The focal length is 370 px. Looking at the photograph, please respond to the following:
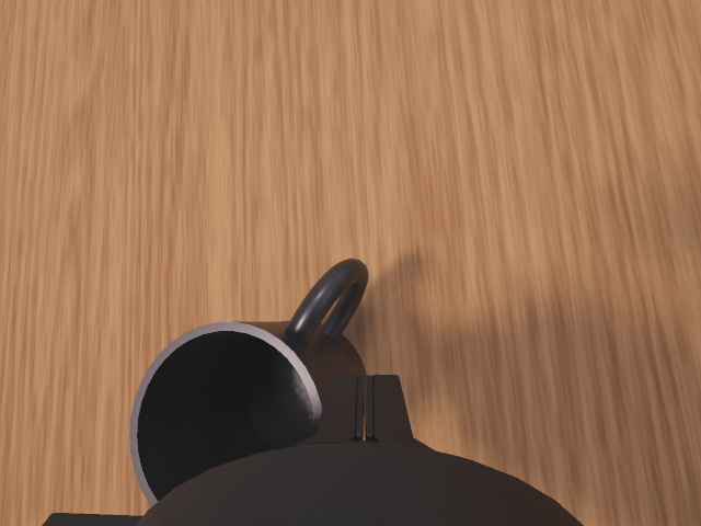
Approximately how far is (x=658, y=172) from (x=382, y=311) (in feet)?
0.485

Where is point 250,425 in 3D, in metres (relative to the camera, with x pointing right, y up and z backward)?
(-0.051, -0.083, -0.191)

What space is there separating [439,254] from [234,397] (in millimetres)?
127

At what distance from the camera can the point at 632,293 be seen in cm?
16.8

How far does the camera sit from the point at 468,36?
0.204 m

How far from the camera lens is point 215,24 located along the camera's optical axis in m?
0.244

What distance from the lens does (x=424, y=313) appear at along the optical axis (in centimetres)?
18.7

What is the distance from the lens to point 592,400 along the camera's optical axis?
165 millimetres

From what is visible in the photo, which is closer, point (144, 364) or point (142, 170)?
point (144, 364)

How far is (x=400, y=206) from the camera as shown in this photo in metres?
0.198

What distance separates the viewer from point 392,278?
0.193m

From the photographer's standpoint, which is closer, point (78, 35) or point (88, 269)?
point (88, 269)

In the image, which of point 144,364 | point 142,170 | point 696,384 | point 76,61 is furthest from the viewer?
point 76,61

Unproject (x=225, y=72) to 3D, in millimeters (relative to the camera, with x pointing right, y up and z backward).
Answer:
(-79, 120, -236)

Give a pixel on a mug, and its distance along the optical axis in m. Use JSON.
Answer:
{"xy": [243, 386], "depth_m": 0.197}

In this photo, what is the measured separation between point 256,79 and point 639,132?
8.31 inches

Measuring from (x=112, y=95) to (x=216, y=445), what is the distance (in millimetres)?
236

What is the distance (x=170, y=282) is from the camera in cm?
22.2
